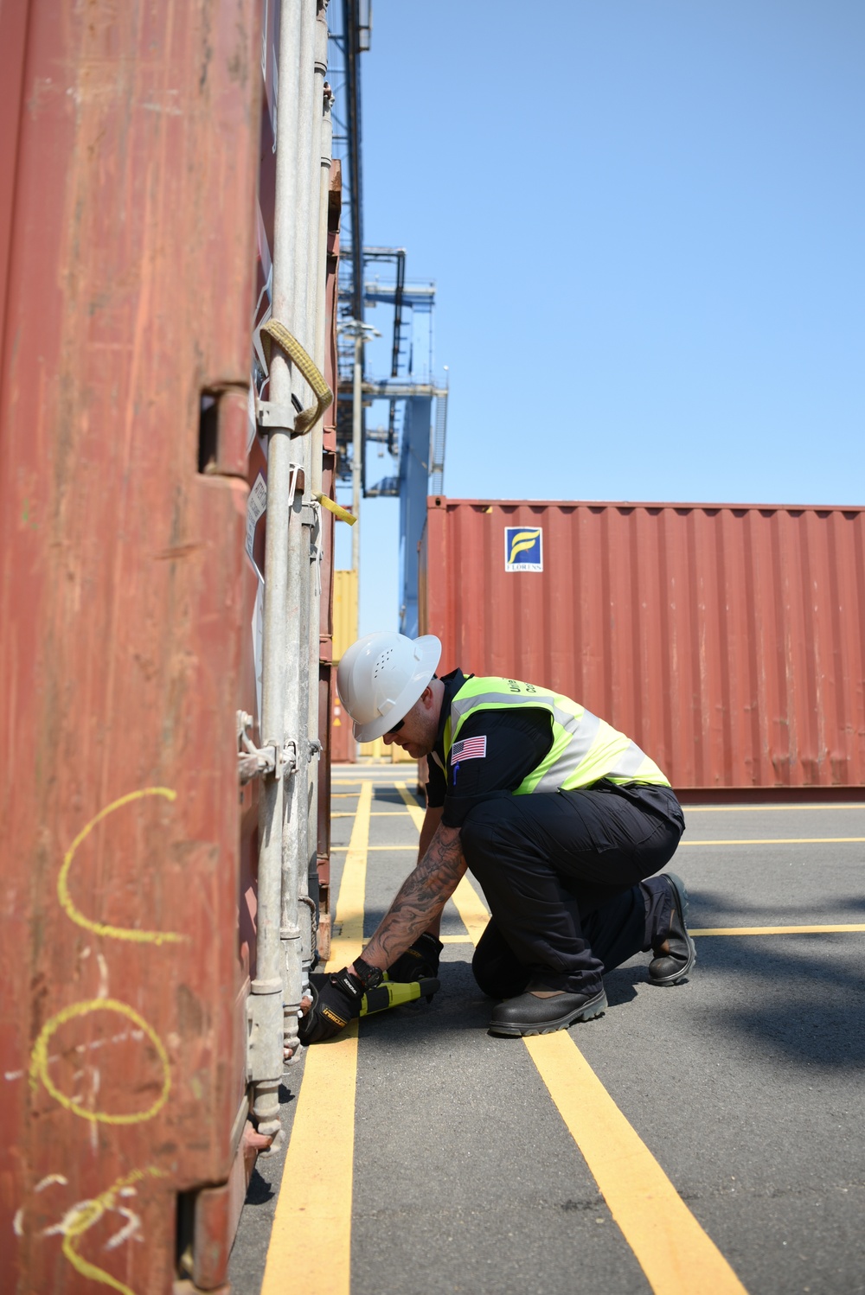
Prompt: Estimate the black work boot located at <545, 1011>'s real width, not how big it looks in the image.
Response: approx. 0.13 metres

Prompt: Estimate the white hard hat located at <385, 679>'s real width, not how big it looks in the image.
Response: approx. 0.27 metres

Prompt: Estimate the black glove located at <331, 1008>'s real width, not how big it looks in the image.
Response: approx. 0.11 metres

Prompt: Give me the range from the camera to the high-visibility vest located at <571, 737>.
Response: approx. 2.97 metres

